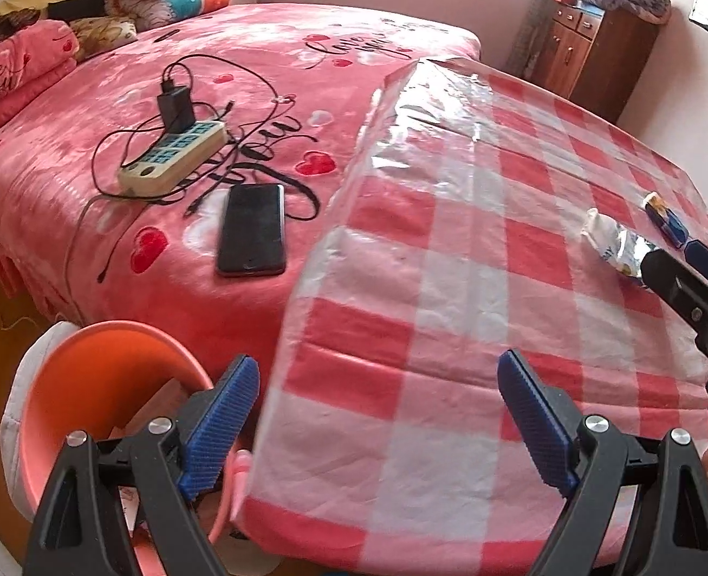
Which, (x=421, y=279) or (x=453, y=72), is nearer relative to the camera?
(x=421, y=279)

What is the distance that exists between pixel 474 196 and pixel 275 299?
0.186m

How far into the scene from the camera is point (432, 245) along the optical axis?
0.697 feet

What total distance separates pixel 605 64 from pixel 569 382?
1.685 metres

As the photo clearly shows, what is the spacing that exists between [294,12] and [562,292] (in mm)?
1615

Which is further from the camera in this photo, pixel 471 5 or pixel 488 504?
pixel 471 5

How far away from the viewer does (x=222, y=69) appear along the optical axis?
62.1cm

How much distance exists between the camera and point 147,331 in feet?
0.747

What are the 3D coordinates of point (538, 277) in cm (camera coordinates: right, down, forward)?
(12.8, -0.5, 20.6)

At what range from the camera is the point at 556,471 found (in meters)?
0.063

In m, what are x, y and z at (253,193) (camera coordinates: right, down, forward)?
(-0.117, -0.106, 0.360)

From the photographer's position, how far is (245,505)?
12.4 centimetres

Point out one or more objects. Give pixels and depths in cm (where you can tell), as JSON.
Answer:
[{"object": "wooden cabinet", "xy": [594, 53], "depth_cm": 92.5}, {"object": "power strip", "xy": [174, 159], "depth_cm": 36.0}, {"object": "blue snack packet", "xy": [667, 218]}, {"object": "red-and-white checked table", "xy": [437, 324], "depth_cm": 18.2}, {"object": "phone", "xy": [251, 229], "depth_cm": 32.5}, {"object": "orange bin", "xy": [85, 373]}]

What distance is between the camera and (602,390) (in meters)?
0.161

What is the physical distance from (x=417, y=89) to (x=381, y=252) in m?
0.264

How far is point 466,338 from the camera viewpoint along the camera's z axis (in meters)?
0.178

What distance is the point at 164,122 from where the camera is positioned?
40.3cm

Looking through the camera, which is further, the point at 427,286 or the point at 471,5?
the point at 471,5
